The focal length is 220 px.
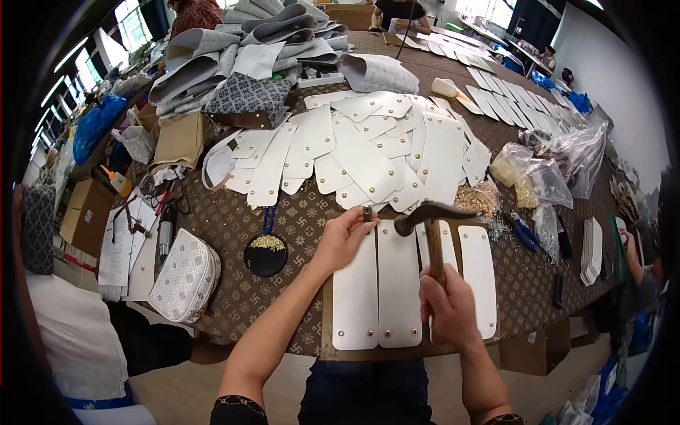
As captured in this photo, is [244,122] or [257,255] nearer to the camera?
[257,255]

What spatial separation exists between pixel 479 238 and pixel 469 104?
64.0 centimetres

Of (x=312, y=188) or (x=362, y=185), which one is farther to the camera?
(x=312, y=188)

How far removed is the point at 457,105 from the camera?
0.73 m

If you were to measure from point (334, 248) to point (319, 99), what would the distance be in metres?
0.57

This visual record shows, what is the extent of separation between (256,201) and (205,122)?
1.171 ft

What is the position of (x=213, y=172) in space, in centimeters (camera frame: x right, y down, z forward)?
(-39.1, -13.6, 55.1)

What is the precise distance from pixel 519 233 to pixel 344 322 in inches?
20.40

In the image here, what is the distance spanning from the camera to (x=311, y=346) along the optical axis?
0.36m

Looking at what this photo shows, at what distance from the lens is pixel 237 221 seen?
1.597ft

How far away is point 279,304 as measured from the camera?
0.34 m

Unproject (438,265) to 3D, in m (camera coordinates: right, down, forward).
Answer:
(0.129, 0.065, 0.274)

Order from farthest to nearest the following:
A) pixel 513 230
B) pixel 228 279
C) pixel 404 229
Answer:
pixel 513 230 > pixel 228 279 > pixel 404 229

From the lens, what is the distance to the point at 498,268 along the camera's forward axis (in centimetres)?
42.8

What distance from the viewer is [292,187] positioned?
0.52 meters

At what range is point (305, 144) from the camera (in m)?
0.53

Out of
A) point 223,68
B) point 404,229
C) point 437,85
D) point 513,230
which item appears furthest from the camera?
point 437,85

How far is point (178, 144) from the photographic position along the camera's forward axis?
0.51 m

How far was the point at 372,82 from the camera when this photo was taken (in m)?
0.63

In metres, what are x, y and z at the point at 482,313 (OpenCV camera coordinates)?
(0.296, 0.205, 0.366)

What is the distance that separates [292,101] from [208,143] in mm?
335

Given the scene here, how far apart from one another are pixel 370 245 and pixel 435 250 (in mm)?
191

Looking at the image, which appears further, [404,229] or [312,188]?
[312,188]
